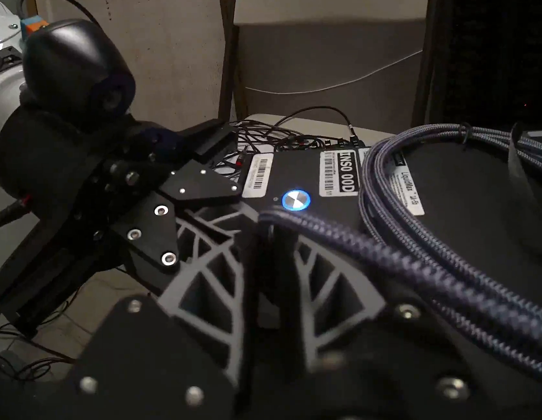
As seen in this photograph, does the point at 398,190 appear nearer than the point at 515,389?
No

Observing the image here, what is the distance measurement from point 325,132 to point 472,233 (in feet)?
1.89

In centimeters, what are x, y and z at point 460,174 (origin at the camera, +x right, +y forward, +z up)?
(12.0, 19.0, 2.1)

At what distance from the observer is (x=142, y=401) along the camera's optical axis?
5.7cm

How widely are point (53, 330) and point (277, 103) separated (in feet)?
3.35

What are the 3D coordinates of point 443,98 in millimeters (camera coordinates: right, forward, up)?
(513, 861, 319)

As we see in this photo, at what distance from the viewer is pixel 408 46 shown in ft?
2.92

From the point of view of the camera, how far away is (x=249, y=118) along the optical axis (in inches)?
32.92

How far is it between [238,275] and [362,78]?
3.395 feet

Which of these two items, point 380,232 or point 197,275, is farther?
point 380,232

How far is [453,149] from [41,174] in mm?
246

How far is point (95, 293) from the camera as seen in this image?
1.00 metres

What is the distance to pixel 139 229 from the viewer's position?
128 mm

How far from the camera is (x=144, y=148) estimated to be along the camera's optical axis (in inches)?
5.59

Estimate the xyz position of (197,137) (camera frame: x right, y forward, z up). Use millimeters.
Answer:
(-41, 170, 39)

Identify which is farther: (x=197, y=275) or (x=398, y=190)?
(x=398, y=190)

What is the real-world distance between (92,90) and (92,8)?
0.96 m

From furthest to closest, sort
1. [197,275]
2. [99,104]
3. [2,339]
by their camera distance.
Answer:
[2,339] → [99,104] → [197,275]

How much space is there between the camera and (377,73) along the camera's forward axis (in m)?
0.96

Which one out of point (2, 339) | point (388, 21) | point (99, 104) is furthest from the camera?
point (2, 339)

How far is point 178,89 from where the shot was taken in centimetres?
86.5

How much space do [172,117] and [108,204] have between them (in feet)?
2.83

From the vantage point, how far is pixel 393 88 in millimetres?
978
